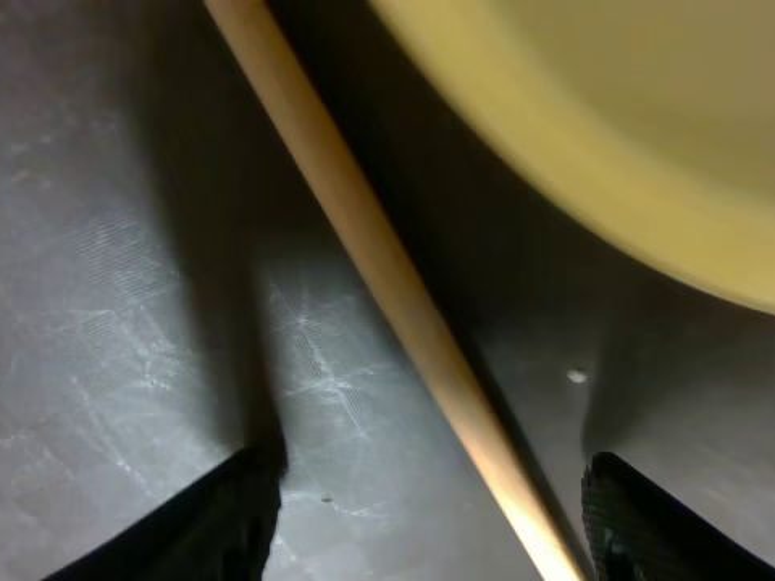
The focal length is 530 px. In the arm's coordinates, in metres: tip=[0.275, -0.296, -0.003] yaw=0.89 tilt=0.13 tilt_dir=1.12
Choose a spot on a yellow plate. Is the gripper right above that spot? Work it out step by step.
Yellow plate: at (720, 123)
Spot straight below the gripper: (422, 469)
Gap right in the picture ≈ 0.043 m
Gap up in the picture ≈ 0.062 m
Picture right, in the arm's axes = (cos(yaw), sin(yaw)) = (cos(0.89), sin(0.89)) = (0.629, 0.777)
Picture up, in the arm's axes = (-sin(yaw), cos(yaw)) = (-0.777, 0.629)
Move = gap right × picture right + gap up × picture up = 0.043 × (0.629, 0.777) + 0.062 × (-0.777, 0.629) = (-0.021, 0.072) m
New position = tip + move = (0.275, -0.296) + (-0.021, 0.072) = (0.254, -0.224) m
Distance to move = √((-0.021)² + 0.072²) = 0.075 m
Lined up (within 0.02 m)? 0.075 ≥ 0.02, so no
